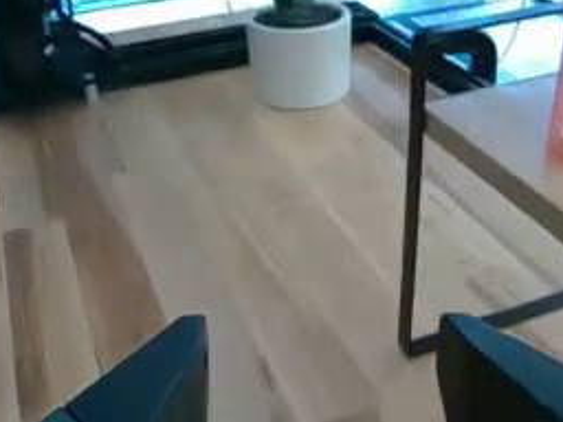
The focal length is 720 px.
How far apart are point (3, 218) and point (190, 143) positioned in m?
0.167

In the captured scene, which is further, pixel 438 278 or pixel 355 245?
pixel 355 245

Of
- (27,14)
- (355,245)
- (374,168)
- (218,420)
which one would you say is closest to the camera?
(218,420)

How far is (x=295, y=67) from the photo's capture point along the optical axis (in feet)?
2.085

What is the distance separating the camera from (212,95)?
0.692 meters

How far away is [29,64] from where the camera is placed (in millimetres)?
678

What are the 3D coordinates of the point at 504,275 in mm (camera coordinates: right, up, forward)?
(138, -40, 441)

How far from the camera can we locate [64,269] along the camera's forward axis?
1.531 feet

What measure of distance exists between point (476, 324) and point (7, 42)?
658 mm

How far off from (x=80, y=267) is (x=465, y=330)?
404mm

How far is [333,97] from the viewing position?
0.663m

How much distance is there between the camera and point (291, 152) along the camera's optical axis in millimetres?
590

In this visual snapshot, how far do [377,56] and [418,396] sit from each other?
476 mm

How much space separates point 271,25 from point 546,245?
32.4 cm

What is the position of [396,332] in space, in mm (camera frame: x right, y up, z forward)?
(65, -69, 403)

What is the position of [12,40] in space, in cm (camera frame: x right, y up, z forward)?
(-25.5, 16.1, 66.8)

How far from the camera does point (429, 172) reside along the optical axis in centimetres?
55.2

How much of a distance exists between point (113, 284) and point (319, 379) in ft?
0.505

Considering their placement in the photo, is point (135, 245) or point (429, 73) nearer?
point (135, 245)

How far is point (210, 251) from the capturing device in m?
0.477

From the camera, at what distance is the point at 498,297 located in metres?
0.425

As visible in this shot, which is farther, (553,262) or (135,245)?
(135,245)

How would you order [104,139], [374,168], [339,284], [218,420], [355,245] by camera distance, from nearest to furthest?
[218,420] < [339,284] < [355,245] < [374,168] < [104,139]
